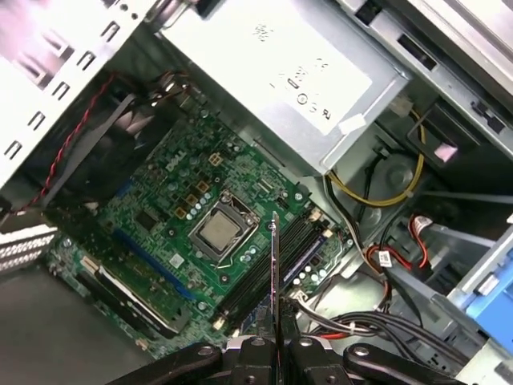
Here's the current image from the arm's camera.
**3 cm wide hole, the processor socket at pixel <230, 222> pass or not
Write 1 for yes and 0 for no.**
0

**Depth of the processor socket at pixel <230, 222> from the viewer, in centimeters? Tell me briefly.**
33 cm from the camera.

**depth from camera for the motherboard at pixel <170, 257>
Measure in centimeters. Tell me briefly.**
Approximately 34 cm.

